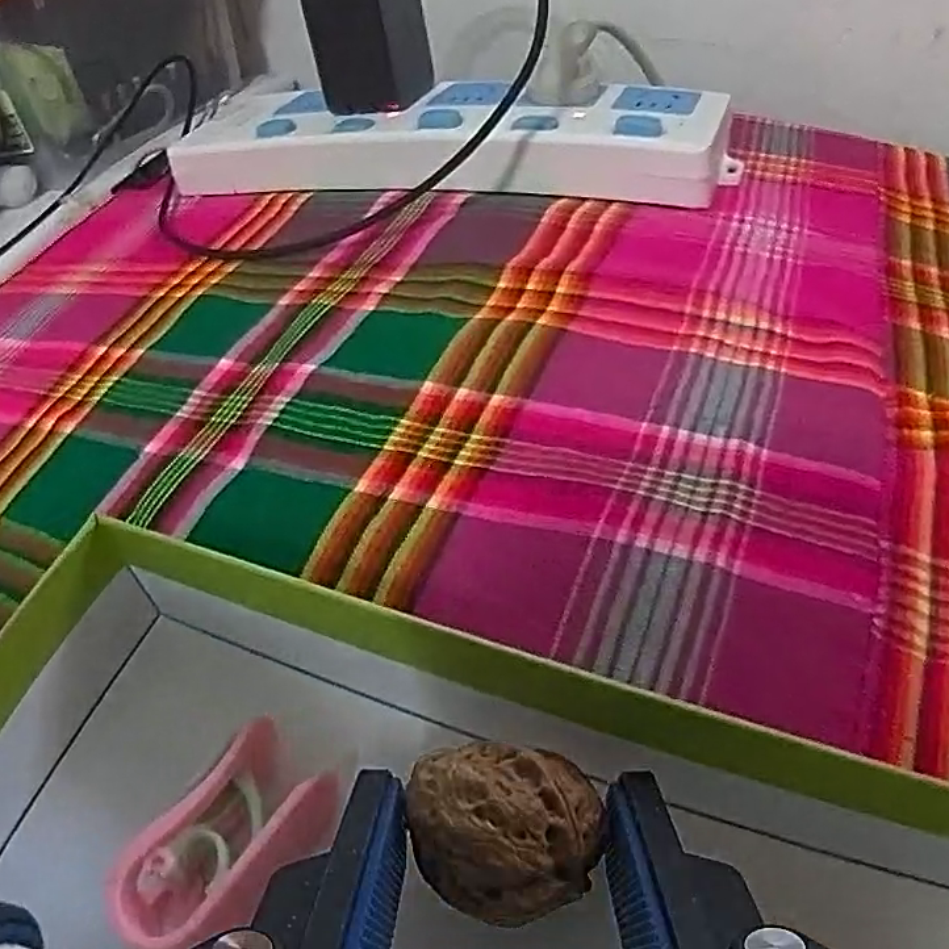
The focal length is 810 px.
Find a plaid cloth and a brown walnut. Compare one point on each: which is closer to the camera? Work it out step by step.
Plaid cloth: pixel (635, 394), depth ≈ 20.9 cm
Brown walnut: pixel (505, 841), depth ≈ 10.5 cm
Compare the depths: 10.5 < 20.9
Closer to the camera: brown walnut
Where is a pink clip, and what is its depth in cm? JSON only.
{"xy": [208, 853], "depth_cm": 13.0}
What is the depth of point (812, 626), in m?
0.16
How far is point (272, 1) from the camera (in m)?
0.43
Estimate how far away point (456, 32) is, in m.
0.40
